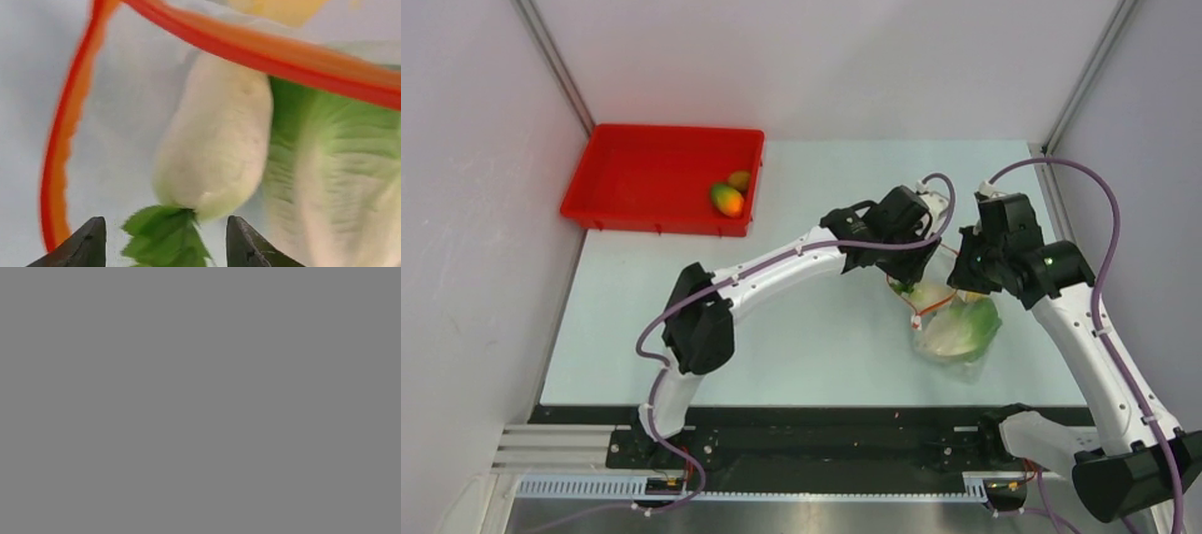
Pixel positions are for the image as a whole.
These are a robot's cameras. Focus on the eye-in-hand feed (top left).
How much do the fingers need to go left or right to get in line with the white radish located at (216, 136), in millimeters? 24 to the right
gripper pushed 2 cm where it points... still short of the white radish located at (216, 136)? yes
